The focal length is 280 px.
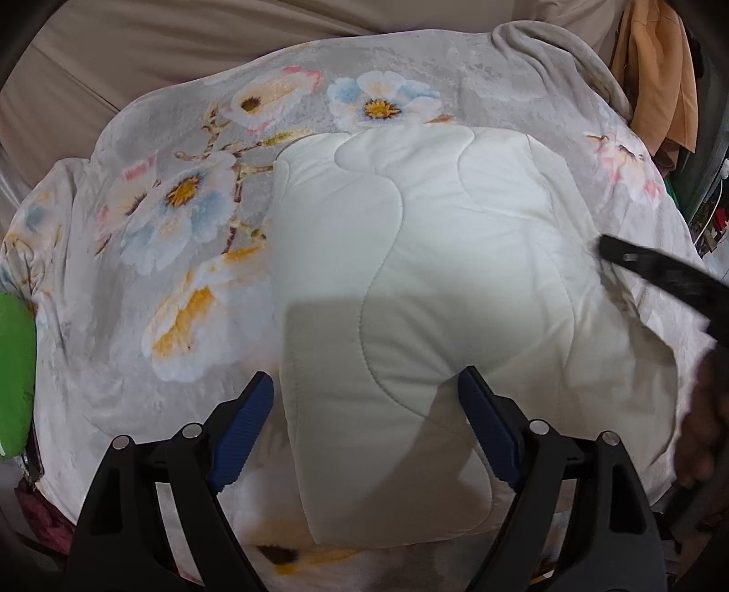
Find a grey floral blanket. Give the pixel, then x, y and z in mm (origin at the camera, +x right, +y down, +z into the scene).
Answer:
(183, 210), at (-249, -121, 316)

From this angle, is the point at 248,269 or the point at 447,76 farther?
the point at 447,76

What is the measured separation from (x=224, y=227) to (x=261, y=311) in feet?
0.414

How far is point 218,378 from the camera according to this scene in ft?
0.745

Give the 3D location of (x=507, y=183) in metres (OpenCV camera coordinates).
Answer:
(0.099, -0.079, 0.164)

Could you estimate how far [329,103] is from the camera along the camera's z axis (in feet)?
1.147

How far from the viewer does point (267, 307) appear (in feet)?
0.818

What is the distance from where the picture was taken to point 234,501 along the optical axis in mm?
173

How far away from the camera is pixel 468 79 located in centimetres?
34.3

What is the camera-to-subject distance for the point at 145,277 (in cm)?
28.1

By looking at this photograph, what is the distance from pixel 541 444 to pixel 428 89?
47.0 cm

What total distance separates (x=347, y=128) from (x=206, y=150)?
232 mm

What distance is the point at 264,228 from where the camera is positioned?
0.284 m

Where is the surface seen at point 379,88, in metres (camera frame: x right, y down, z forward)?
(0.024, -0.328, 0.349)

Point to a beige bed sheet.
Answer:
(160, 51)

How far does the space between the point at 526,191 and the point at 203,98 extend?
60.7 centimetres

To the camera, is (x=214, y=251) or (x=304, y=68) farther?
(x=304, y=68)

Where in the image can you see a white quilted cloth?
[437,254]

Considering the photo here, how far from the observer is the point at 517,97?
332 millimetres

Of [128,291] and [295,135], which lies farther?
[295,135]
